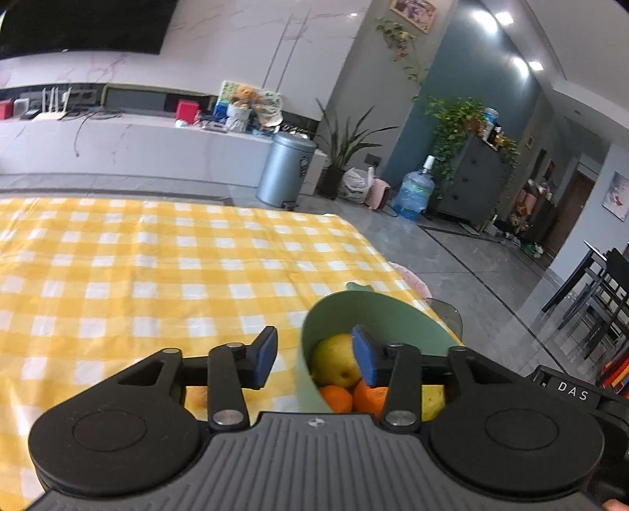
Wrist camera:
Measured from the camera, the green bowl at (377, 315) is 0.3 m away.
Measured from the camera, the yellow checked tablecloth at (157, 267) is 0.3 m away.
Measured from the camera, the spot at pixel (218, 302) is 0.3 m away.
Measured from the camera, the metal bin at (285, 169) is 1.5 m away.
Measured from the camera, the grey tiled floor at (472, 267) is 2.1 m away.
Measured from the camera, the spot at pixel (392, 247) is 1.8 m away.
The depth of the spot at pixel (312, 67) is 1.6 m.
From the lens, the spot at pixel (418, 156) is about 2.5 m away.
